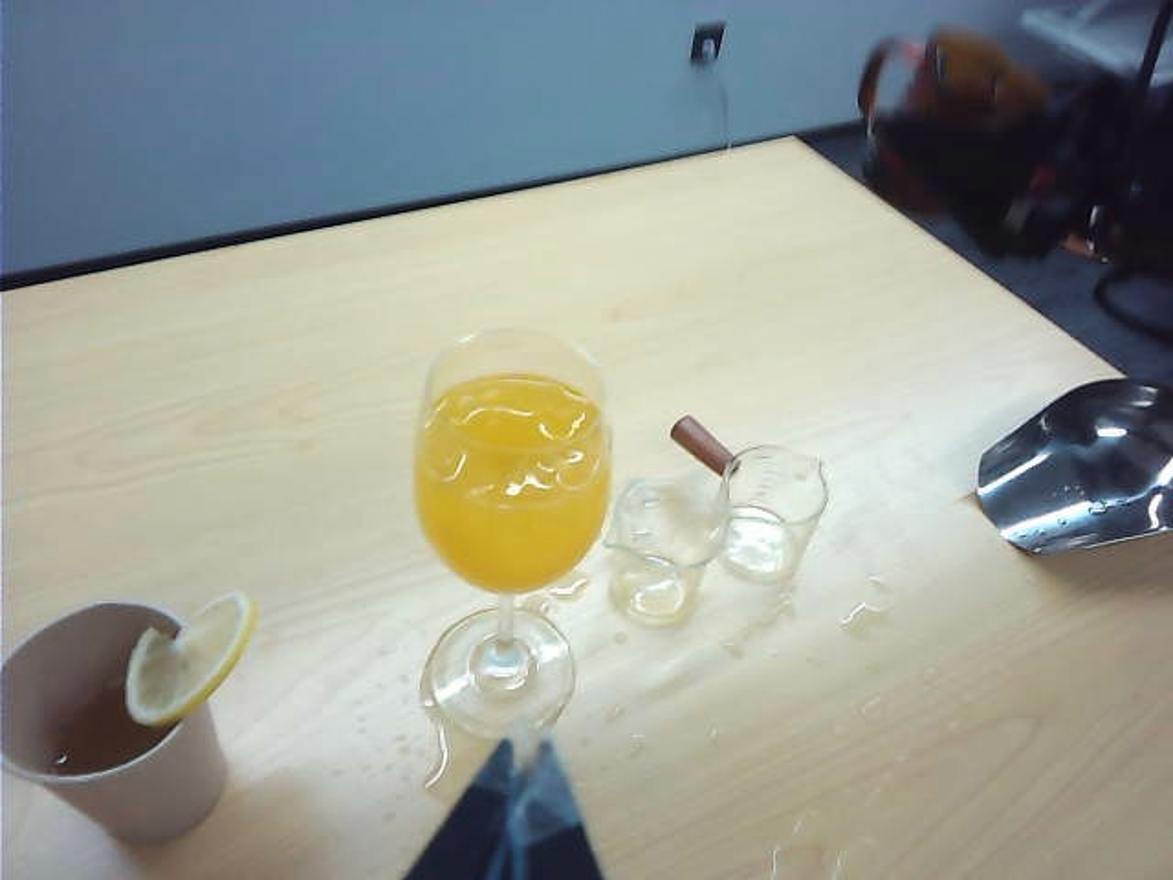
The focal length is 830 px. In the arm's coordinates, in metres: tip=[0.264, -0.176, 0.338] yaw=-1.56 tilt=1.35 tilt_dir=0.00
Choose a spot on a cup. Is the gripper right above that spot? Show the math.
Cup: at (160, 783)
Where the gripper would land: below the picture
Offset right in the picture ≈ -0.149 m
Offset up in the picture ≈ 0.105 m
Picture right, in the arm's axes = (cos(yaw), sin(yaw)) = (cos(-1.56), sin(-1.56)) = (0.011, -1.000)
Picture up, in the arm's axes = (-sin(yaw), cos(yaw)) = (1.000, 0.011)
Move = offset right × picture right + offset up × picture up = -0.149 × (0.011, -1.000) + 0.105 × (1.000, 0.011) = (0.103, 0.150) m
New position = tip + move = (0.264, -0.176) + (0.103, 0.150) = (0.367, -0.026) m
Distance to move = √(0.103² + 0.150²) = 0.182 m
Lined up (within 0.02 m)? 0.182 ≥ 0.02, so no
